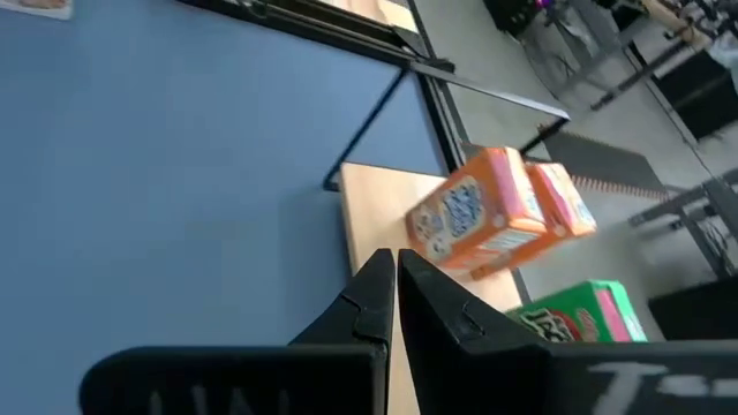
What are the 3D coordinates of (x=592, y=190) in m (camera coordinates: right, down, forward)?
(1.484, -0.101, 2.444)

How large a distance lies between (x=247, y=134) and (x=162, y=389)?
40.1 centimetres

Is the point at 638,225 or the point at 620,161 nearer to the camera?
the point at 638,225

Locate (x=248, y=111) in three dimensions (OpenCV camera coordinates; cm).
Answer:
(-13.4, -10.8, 42.5)

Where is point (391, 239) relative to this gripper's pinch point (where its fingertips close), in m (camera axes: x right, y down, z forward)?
(0.014, 0.014, 0.260)

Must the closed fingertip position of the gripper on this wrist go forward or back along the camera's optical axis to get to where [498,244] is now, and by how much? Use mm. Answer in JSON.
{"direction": "forward", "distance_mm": 192}

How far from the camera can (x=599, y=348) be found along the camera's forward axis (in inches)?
1.41

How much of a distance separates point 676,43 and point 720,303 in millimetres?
2179

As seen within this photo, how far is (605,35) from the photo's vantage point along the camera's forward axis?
290.4cm

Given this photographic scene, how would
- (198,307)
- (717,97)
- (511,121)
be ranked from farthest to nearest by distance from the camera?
(717,97) → (511,121) → (198,307)

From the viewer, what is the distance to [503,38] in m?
3.116

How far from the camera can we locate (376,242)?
14.12 inches

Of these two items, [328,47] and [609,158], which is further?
[609,158]

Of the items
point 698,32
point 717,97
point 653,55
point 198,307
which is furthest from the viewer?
point 717,97

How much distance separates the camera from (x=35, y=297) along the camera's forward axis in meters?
0.256

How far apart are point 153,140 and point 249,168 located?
9.1 cm

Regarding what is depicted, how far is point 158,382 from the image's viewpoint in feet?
0.114

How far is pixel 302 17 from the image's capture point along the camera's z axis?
53.2 cm

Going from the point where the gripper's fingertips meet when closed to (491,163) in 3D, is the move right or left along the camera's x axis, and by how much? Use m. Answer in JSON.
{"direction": "right", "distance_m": 0.089}

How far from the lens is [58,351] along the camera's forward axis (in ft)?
0.813

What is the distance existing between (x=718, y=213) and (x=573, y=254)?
98.4cm

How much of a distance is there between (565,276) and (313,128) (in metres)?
1.831

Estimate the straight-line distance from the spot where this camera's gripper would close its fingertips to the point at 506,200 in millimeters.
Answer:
196

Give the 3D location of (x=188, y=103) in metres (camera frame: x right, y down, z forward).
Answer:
(-0.187, -0.108, 0.392)

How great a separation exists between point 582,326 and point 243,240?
291mm

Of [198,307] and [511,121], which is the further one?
[511,121]

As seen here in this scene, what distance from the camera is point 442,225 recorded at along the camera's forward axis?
1.101 feet
